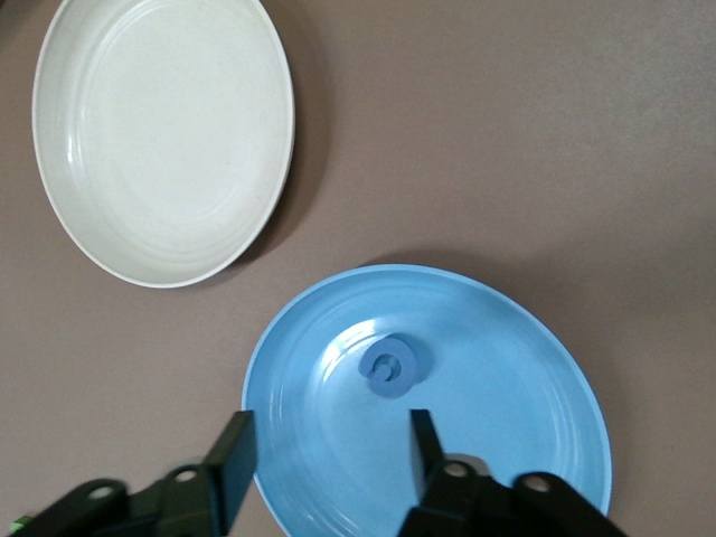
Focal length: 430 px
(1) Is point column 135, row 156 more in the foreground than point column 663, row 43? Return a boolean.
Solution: false
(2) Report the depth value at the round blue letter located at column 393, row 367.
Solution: That's 0.247 meters.
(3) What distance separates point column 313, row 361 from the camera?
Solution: 0.267 meters, roughly.
